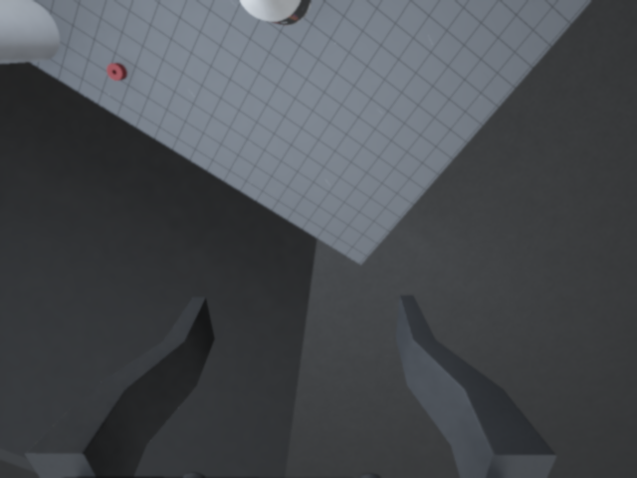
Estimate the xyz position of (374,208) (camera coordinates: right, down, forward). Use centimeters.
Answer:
(9.0, -4.8, 58.2)

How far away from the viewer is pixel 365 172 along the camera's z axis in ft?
1.821

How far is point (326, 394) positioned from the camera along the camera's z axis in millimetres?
2097

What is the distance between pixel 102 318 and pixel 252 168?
0.302 m

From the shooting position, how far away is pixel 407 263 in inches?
64.94

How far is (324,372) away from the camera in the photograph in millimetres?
2014

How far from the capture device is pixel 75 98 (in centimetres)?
90.3

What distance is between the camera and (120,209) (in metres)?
0.699

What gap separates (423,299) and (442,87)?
138.0cm

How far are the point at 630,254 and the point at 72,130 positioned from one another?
204.6cm

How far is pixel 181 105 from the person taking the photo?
524 millimetres

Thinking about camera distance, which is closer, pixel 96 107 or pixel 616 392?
pixel 96 107

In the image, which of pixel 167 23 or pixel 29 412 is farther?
pixel 167 23

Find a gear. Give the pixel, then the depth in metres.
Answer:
[116, 71], 0.494 metres

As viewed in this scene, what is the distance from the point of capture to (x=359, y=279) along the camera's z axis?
5.598 ft

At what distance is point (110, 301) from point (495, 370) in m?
1.959

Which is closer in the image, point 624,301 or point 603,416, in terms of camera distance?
point 624,301

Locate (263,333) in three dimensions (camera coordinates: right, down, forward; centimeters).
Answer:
(-10.2, 17.3, 67.1)
